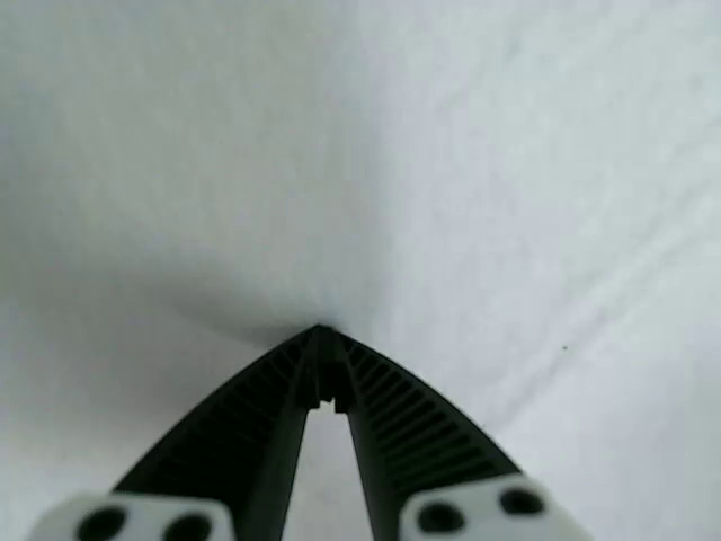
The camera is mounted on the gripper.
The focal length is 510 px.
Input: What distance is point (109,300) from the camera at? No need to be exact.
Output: ~14 centimetres
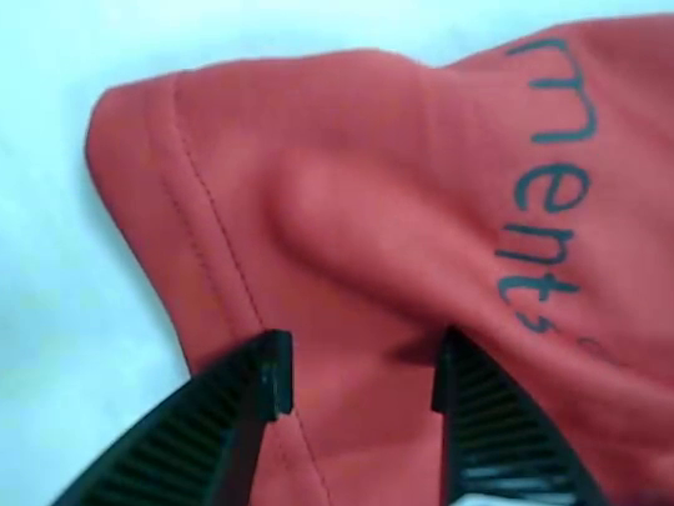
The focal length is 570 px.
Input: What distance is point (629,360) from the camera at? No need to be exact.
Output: ~14 centimetres
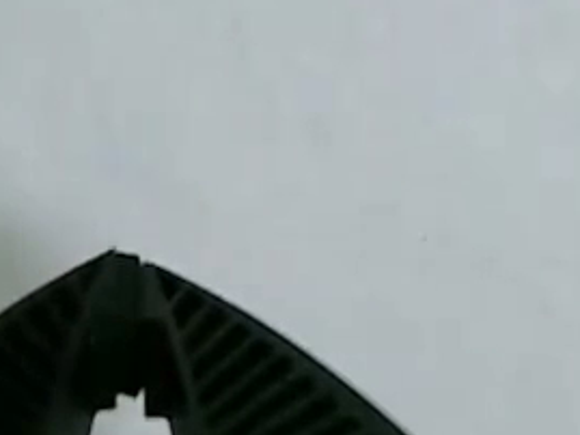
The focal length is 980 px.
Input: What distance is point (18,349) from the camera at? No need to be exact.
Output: ~11 centimetres
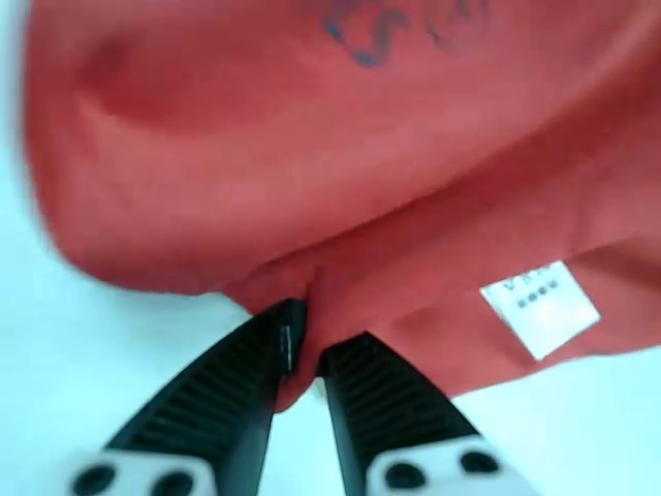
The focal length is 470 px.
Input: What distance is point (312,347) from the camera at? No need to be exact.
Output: ~12 centimetres
